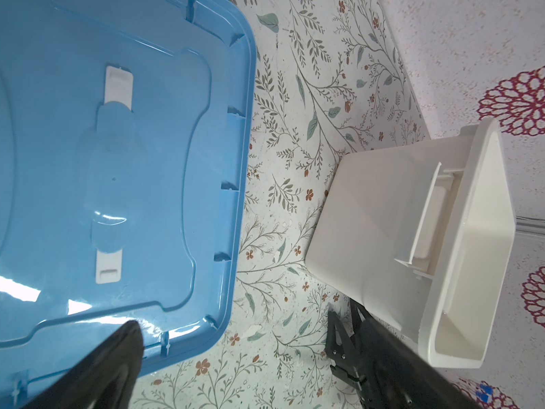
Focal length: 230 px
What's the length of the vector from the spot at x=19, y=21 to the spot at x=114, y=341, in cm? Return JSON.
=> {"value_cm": 20.3}
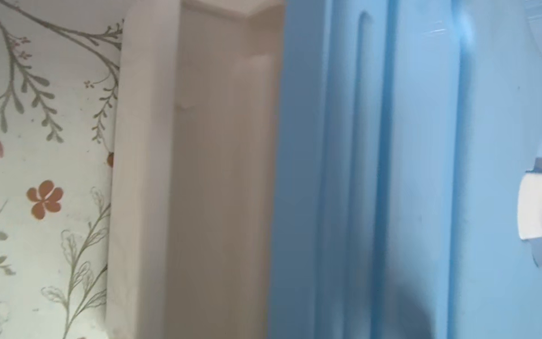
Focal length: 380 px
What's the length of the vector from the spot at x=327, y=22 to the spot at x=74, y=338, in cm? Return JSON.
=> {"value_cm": 20.9}
